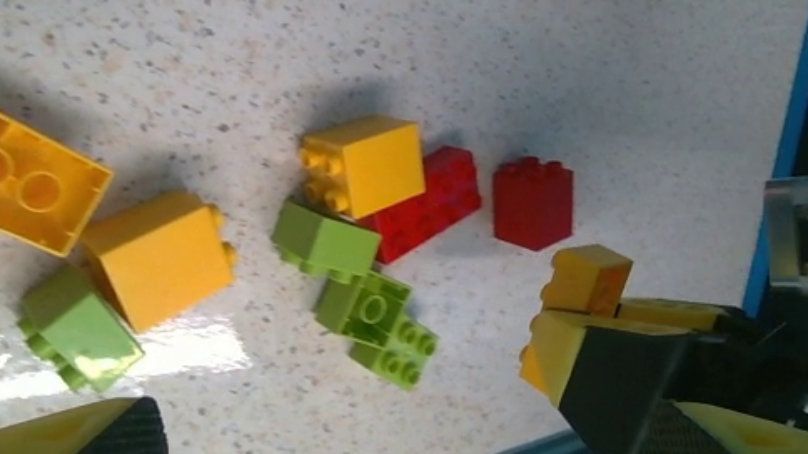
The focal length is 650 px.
Would the green brick at pixel (359, 311) have to move rightward in the image to sit directly above or below the lime green lego at pixel (70, 327)? Format: JSON
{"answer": "no"}
In the camera view, does sliding the lime green lego at pixel (70, 327) away from the green brick at pixel (359, 311) mean moving it right or left? Format: JSON
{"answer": "left"}
